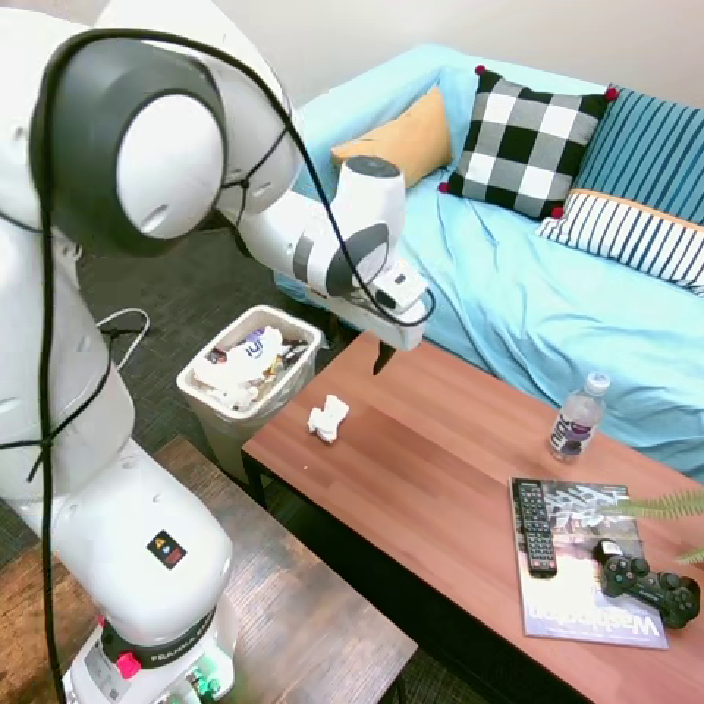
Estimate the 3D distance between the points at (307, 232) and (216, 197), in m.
0.206
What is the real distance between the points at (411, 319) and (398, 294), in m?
0.043
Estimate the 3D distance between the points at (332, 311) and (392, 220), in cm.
22.2
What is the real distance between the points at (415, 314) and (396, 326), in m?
0.033
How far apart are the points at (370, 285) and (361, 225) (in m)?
0.115
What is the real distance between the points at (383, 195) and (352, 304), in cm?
20.1
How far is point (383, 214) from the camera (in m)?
0.674
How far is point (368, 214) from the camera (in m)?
0.655
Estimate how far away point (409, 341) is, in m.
0.784
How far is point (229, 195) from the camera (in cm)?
44.4
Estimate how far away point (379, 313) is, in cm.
80.0
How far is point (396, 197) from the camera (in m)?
0.676
